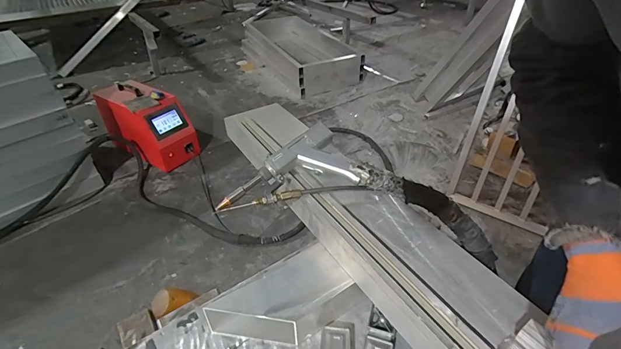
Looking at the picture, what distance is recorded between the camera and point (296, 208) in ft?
2.119

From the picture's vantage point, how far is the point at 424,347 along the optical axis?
0.433 meters

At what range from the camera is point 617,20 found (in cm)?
22.7

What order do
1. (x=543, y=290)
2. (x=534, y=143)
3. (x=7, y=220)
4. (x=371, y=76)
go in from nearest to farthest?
1. (x=534, y=143)
2. (x=543, y=290)
3. (x=7, y=220)
4. (x=371, y=76)

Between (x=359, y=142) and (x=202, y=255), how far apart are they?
1070mm

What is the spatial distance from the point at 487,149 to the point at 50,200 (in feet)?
7.411

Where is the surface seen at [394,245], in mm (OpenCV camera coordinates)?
(128, 109, 528)

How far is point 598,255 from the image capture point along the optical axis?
1.087 feet

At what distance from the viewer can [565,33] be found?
33.8 centimetres

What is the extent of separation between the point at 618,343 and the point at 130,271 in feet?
4.869

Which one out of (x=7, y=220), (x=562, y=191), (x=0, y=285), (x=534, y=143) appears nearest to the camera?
(x=562, y=191)

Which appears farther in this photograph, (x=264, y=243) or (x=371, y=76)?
(x=371, y=76)

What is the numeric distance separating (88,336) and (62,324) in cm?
10.9

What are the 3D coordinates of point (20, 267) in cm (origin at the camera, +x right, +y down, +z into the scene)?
(-120.2, 38.6, 143.9)

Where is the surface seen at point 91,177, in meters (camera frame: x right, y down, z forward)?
(-1.146, 0.014, 1.819)

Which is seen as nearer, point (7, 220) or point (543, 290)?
point (543, 290)

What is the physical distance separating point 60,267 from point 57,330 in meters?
0.309

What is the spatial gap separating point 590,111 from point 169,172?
1.851 m

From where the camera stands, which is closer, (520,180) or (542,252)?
(542,252)

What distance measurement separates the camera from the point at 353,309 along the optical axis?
563 mm

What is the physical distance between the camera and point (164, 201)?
1.712m

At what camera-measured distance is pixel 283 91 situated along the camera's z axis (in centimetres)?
263.4

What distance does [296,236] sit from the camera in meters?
1.480
